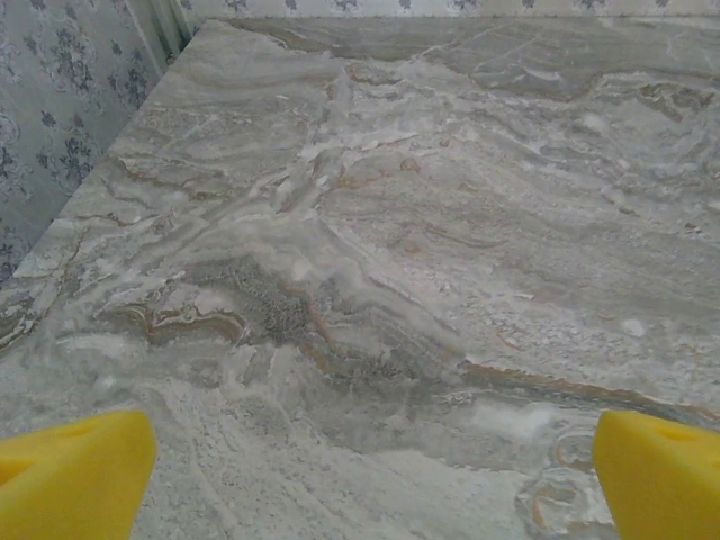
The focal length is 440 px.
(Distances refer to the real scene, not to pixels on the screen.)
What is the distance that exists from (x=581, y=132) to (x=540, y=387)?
200 millimetres

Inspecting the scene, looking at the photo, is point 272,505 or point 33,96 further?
point 33,96

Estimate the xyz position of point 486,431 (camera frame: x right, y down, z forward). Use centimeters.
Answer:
(5.3, 7.1, 19.4)

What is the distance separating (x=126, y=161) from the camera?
0.329 metres

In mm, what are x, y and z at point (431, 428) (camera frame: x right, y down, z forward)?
(29, 70, 196)

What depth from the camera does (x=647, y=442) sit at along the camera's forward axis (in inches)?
3.00

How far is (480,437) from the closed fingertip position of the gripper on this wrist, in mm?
117

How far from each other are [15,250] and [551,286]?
0.377 m

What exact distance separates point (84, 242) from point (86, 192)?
5.1 cm

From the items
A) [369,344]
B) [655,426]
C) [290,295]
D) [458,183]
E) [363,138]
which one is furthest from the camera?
[363,138]

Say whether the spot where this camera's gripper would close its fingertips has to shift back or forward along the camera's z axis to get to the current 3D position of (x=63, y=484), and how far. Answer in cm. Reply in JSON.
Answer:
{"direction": "back", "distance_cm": 2.5}

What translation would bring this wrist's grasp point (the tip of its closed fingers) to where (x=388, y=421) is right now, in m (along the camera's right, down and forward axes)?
(0.009, 0.033, 0.106)

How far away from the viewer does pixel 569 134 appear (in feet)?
1.022

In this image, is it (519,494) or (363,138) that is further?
(363,138)

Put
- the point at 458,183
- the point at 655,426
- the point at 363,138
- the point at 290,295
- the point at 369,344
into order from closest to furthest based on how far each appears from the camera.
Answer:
1. the point at 655,426
2. the point at 369,344
3. the point at 290,295
4. the point at 458,183
5. the point at 363,138

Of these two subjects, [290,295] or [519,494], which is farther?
[290,295]

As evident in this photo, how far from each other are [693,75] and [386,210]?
278 millimetres

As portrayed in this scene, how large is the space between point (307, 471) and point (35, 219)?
1.027ft

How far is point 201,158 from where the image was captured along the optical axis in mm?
324

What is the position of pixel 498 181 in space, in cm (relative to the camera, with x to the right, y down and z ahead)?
(8.7, -5.8, 28.7)

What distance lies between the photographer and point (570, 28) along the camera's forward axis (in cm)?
40.0

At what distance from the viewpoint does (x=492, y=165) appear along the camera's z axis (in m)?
0.297

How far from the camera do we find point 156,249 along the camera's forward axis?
0.273 m

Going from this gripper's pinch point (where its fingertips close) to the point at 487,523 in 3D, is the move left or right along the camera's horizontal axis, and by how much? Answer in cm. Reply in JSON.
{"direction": "right", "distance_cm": 4.7}

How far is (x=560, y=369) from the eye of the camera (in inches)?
8.19

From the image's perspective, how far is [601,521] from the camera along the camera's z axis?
0.170 meters

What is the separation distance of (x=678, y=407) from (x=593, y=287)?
0.068 meters
